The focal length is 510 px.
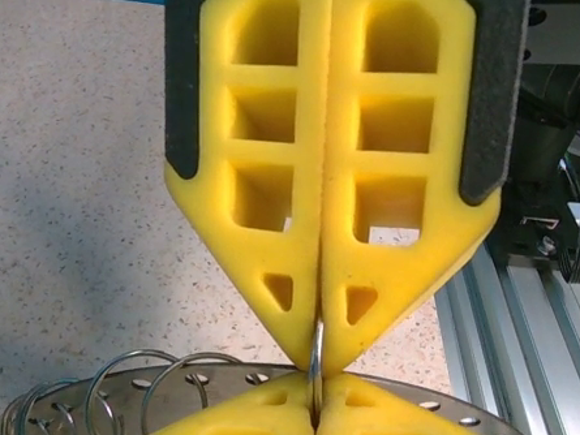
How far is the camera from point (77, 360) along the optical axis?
0.255m

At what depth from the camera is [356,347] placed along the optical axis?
76 millimetres

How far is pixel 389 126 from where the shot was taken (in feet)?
0.248

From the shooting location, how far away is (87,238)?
314mm

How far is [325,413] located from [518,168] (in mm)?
337

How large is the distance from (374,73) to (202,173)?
0.096 ft

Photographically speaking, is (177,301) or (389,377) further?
(177,301)

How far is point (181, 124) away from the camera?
3.04 inches

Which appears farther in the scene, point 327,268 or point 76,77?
point 76,77

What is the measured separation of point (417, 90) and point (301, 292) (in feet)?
0.109

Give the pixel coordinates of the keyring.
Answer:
[211, 371]

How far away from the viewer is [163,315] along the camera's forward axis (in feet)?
0.914

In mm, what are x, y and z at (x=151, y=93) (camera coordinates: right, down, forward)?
(-118, -107, 439)

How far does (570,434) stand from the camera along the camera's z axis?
250mm

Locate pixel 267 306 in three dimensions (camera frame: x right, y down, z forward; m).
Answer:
(-0.003, 0.014, 0.078)

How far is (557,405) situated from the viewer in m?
0.261

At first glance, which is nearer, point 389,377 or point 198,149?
point 198,149

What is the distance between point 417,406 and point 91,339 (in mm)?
227
